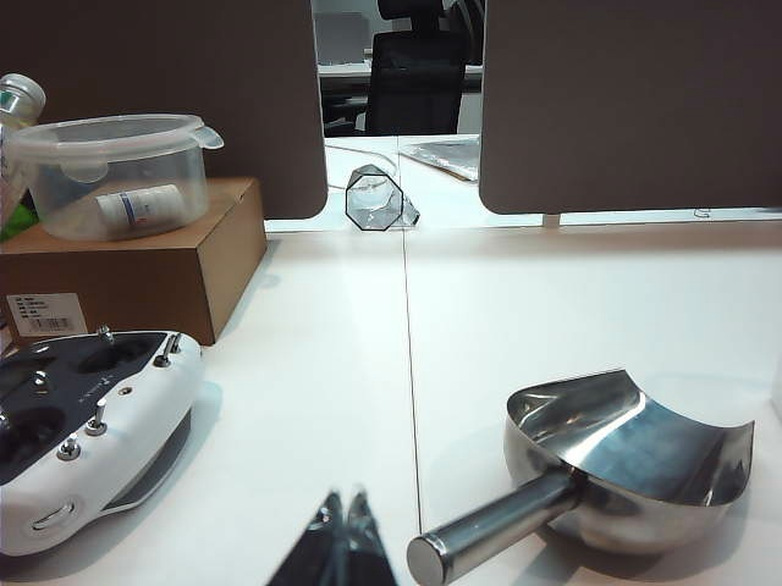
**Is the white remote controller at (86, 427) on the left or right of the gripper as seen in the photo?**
left

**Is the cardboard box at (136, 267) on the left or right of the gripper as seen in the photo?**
left

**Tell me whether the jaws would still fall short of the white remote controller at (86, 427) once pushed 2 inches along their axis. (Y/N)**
Y

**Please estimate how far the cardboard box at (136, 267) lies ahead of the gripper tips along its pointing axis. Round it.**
24 centimeters

